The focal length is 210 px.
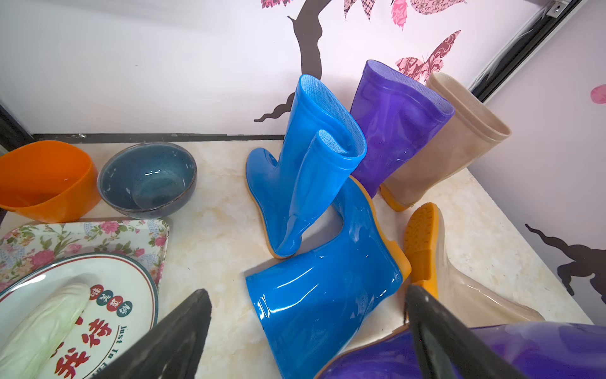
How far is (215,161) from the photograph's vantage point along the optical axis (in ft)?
1.59

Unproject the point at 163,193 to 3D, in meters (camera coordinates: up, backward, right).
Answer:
(-0.021, -0.396, -0.265)

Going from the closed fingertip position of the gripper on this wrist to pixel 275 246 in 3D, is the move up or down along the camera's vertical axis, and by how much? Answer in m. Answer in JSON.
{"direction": "down", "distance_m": 0.056}

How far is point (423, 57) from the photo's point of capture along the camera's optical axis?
585 mm

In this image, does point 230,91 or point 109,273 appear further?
point 230,91

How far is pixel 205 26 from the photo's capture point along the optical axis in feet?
1.26

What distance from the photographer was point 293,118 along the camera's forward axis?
0.883ft

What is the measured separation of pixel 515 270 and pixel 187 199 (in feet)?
2.51

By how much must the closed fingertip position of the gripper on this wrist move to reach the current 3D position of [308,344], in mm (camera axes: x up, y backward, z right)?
(-173, -216, 4)

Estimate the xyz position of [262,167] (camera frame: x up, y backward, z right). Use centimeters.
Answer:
(2.8, -44.0, -8.9)

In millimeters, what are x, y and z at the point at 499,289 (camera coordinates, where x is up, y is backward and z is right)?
(-230, -483, 443)

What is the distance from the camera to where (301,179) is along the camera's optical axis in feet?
0.82

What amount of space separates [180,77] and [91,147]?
224 millimetres

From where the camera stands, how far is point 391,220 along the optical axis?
0.52 meters

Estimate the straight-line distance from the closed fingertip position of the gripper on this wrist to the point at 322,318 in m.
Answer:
0.28

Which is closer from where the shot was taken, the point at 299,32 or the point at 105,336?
the point at 105,336

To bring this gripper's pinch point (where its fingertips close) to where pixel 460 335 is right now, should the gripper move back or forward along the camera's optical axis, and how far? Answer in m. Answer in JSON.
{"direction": "back", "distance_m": 0.029}

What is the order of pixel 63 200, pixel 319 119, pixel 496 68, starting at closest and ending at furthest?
pixel 319 119, pixel 63 200, pixel 496 68

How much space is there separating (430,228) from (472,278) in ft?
0.46

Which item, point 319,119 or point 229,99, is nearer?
point 319,119

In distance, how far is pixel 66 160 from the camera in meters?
0.35

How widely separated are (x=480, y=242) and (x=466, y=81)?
19.49 inches

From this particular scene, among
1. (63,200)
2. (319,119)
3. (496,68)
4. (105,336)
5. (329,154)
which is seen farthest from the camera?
(496,68)

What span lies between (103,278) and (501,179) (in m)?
1.03

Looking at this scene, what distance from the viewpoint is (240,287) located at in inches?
13.98

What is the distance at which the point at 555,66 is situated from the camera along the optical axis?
0.57 metres
